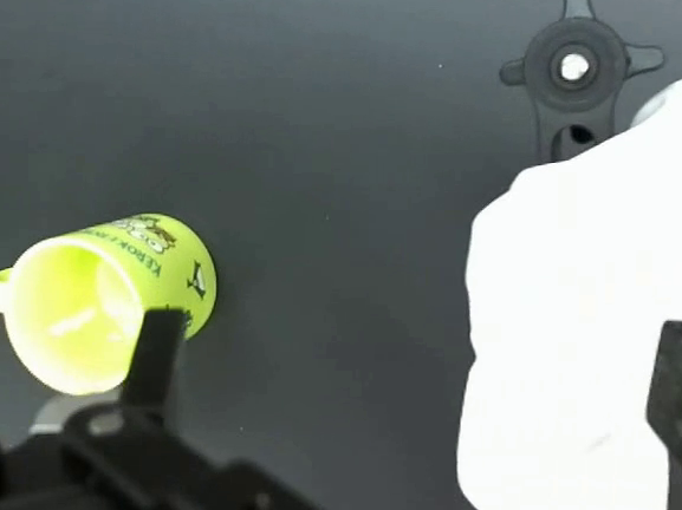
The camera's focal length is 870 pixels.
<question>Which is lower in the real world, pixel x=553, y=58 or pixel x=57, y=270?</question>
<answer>It's pixel x=57, y=270.</answer>
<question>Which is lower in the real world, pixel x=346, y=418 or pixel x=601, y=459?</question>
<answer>Pixel x=346, y=418 is lower.</answer>
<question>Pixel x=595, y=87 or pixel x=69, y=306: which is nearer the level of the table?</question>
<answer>Pixel x=69, y=306 is lower.</answer>
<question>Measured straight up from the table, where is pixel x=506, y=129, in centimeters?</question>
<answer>It's 0.0 centimeters up.</answer>
